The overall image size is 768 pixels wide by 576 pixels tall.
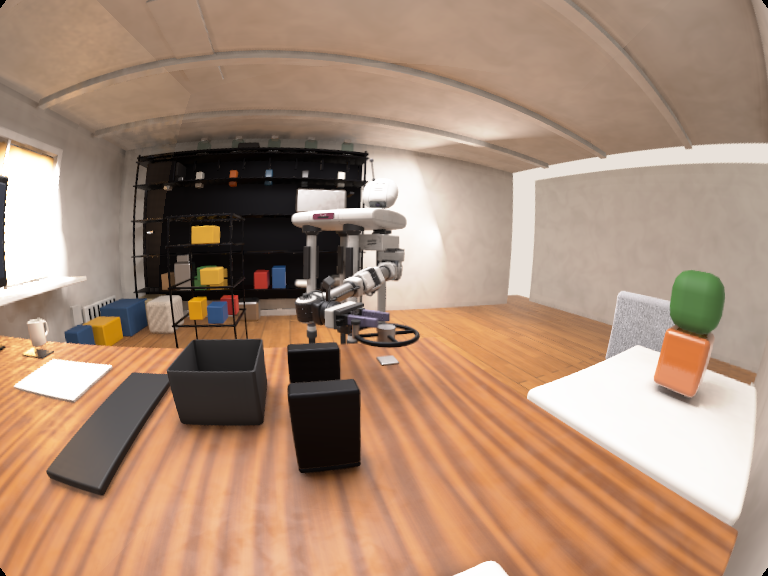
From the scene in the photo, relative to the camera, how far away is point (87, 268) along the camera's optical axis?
230.2 cm

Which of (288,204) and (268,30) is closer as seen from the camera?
(268,30)

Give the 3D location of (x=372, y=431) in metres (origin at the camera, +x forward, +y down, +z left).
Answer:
(0.493, 0.270, 0.022)

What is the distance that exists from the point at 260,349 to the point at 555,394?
723 mm

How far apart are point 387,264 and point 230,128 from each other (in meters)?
3.429

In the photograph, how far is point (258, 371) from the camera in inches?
19.58

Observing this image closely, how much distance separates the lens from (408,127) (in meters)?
3.237

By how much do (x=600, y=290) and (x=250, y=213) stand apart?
5.869 m

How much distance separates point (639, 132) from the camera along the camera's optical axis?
2.028 meters

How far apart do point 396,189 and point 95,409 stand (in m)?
1.447

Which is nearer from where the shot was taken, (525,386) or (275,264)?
(525,386)

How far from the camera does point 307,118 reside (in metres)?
2.899

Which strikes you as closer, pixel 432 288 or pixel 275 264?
pixel 275 264

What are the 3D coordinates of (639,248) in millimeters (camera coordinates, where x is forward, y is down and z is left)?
(3262, -632, -4086)

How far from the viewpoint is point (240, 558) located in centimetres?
19.5

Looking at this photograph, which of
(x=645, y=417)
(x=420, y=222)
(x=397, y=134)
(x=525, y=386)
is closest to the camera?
(x=645, y=417)

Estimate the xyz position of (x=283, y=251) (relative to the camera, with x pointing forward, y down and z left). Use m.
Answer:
(3.603, -0.482, 1.327)

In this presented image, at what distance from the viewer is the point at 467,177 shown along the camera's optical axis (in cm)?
476.6

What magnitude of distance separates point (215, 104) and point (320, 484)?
11.539ft

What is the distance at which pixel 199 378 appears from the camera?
1.386ft

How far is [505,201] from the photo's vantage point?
511.2 cm

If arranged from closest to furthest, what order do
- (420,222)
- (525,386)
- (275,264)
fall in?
(525,386), (275,264), (420,222)

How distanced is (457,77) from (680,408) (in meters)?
2.745
